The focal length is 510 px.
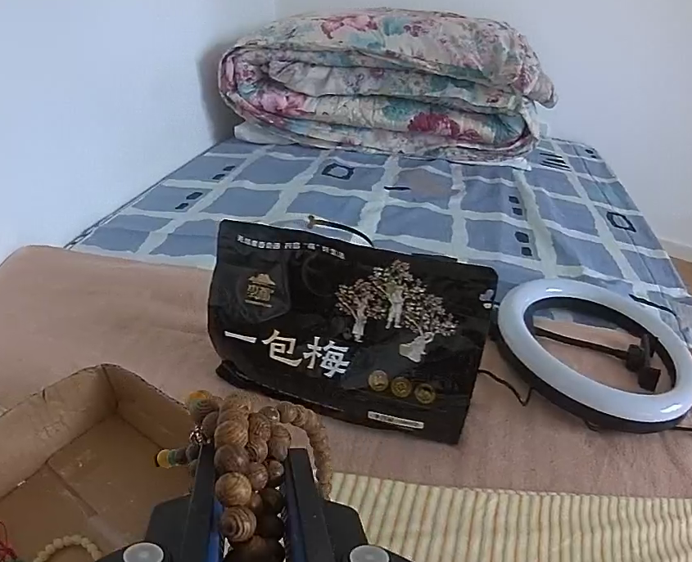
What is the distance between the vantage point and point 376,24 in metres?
0.993

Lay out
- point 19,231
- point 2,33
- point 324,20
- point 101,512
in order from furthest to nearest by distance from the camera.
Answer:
point 324,20 > point 19,231 > point 2,33 > point 101,512

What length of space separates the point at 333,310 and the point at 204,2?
0.975 meters

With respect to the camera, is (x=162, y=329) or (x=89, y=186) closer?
(x=162, y=329)

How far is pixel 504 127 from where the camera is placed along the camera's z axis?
3.442 ft

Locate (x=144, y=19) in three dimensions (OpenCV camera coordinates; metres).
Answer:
(-0.362, -0.523, 0.831)

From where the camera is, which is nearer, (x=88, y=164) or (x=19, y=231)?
(x=19, y=231)

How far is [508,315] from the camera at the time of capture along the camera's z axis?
0.520 meters

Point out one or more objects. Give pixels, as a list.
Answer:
- long brown wooden bead necklace (251, 497)
- ring light (597, 358)

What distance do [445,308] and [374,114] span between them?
0.802 metres

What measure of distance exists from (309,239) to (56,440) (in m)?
0.268

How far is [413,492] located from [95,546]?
0.780 ft

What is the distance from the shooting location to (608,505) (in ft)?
1.130

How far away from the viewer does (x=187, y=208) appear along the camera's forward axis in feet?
2.766

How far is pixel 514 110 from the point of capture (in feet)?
3.317

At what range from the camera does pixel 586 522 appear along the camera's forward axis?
33.4 centimetres

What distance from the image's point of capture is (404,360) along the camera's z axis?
39.1 centimetres

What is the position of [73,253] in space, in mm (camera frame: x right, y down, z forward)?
(-380, -46, 637)
